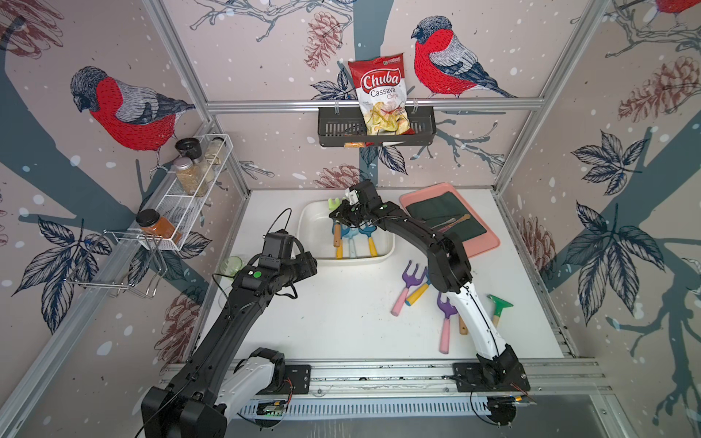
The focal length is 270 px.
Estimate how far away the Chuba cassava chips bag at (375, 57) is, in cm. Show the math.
Actual size ≈ 17.6 cm
Edge pixels: (348, 61), (402, 53)
Size in pixels = √((402 - 348)² + (61 - 53)²) = 55 px
Depth = focal length · actual size / size in pixels = 270 · 17.6 / 55 = 86.4 cm
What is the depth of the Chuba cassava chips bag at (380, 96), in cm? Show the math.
Actual size ≈ 24.9 cm
Edge pixels: (375, 56), (386, 136)
Size in pixels = √((386 - 375)² + (136 - 56)²) = 81 px
Depth = focal length · actual size / size in pixels = 270 · 24.9 / 81 = 83.0 cm
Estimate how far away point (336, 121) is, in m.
0.96
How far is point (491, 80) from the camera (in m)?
0.92
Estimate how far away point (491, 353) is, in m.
0.64
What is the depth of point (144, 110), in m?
0.72
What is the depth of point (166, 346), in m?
0.77
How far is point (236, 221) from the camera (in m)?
1.18
